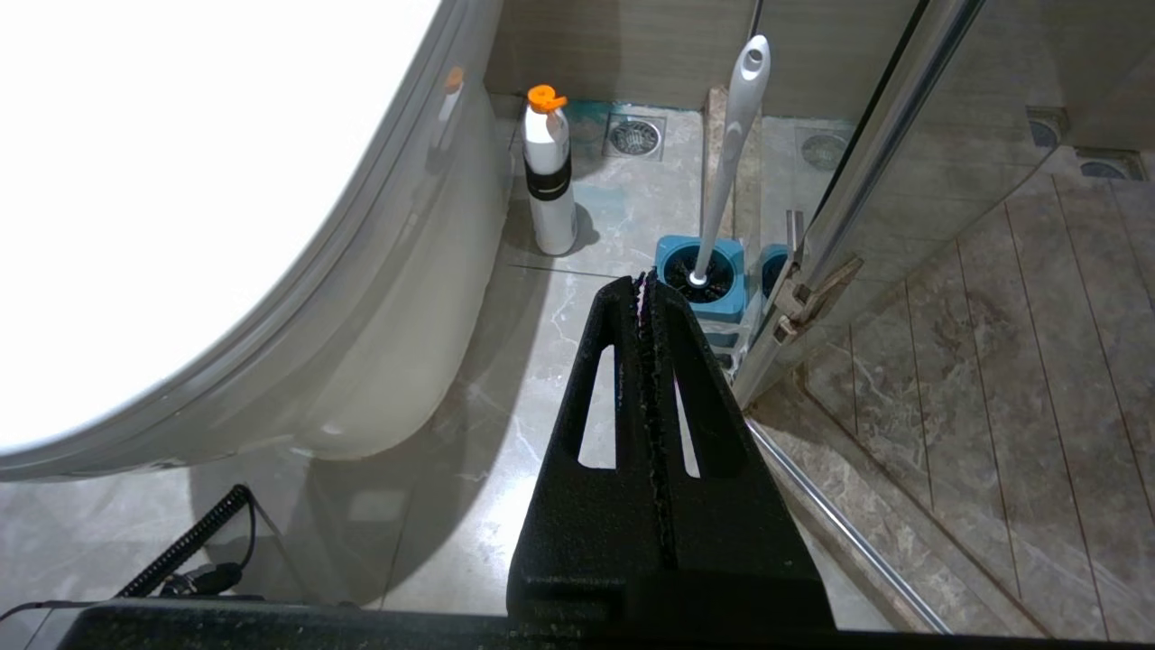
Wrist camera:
Q: If the toilet lid located at column 190, row 111 were mistakenly moved to exactly where the white cleaner bottle located at column 543, row 125 is, would it shift to the left or right?
A: Right
Q: If the camera image is displayed rotated a half-turn, which side, right or left, would the toilet lid located at column 190, row 111 be on relative to the white cleaner bottle located at column 543, row 125?
A: Right
